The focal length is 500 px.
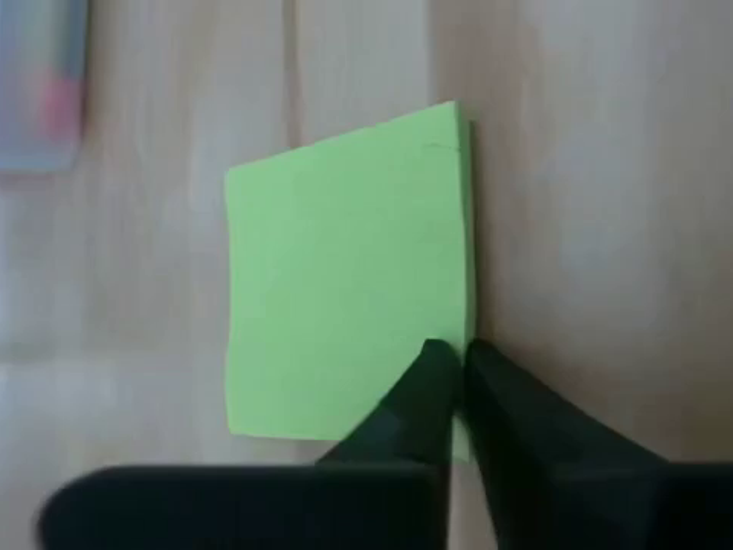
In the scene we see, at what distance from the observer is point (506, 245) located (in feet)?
0.328

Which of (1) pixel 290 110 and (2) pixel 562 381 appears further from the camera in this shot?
(1) pixel 290 110

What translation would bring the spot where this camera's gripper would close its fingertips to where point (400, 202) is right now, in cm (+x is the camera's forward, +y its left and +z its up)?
(0.3, 1.3, 3.6)

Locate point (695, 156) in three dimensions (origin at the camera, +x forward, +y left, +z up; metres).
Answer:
(0.079, -0.057, 0.020)

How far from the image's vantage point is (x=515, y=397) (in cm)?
7.5

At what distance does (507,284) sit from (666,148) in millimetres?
38

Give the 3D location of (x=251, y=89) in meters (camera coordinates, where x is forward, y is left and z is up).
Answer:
(0.145, 0.032, 0.053)

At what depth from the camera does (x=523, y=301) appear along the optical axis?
98 millimetres

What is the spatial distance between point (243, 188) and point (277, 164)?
0.014m

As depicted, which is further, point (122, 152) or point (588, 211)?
point (122, 152)

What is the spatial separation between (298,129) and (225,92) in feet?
0.109

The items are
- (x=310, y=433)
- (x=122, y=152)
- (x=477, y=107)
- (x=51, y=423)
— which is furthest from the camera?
(x=51, y=423)

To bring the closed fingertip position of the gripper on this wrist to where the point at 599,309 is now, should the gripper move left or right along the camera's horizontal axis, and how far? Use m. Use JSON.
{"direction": "right", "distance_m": 0.023}

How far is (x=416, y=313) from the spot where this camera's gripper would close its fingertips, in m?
0.015

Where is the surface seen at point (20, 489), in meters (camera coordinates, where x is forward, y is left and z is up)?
(0.237, 0.155, -0.097)

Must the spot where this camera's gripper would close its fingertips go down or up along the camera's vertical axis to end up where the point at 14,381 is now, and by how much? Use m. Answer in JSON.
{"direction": "down", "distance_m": 0.028}

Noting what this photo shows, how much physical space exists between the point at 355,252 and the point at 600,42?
0.067m

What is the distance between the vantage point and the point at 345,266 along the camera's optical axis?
12.0 centimetres

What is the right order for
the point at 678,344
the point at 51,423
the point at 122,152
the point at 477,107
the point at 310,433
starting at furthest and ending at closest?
the point at 51,423, the point at 122,152, the point at 310,433, the point at 477,107, the point at 678,344

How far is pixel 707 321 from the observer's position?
0.079 meters

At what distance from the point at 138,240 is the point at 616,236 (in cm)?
15.5

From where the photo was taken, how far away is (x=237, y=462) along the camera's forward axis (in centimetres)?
15.0

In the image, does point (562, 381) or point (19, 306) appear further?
point (19, 306)

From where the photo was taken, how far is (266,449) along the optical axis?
0.143 m

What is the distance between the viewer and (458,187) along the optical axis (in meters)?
0.102

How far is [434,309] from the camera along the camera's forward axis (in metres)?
0.106

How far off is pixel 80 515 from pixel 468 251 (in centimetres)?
8.0
